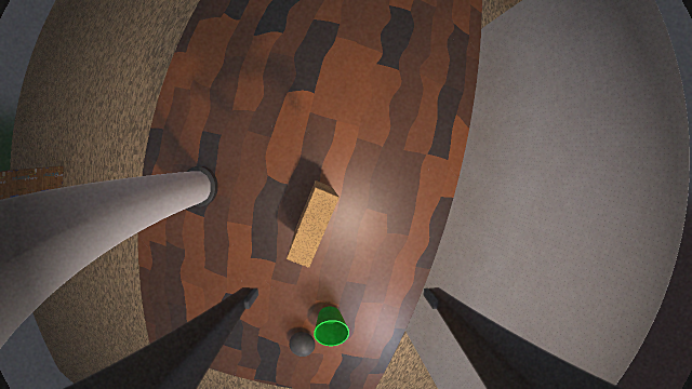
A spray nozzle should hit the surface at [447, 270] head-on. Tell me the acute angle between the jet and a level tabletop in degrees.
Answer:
approx. 0°
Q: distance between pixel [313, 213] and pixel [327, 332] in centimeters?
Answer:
approx. 34.9 centimeters
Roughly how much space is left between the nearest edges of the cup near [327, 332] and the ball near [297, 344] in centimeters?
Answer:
approx. 3.3 centimeters
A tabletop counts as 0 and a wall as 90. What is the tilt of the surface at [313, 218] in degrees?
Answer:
approx. 0°
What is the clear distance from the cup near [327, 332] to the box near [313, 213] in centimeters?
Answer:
approx. 17.2 centimeters
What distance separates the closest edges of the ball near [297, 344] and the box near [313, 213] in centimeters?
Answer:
approx. 24.7 centimeters
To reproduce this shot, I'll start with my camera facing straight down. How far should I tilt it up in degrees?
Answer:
approx. 10°
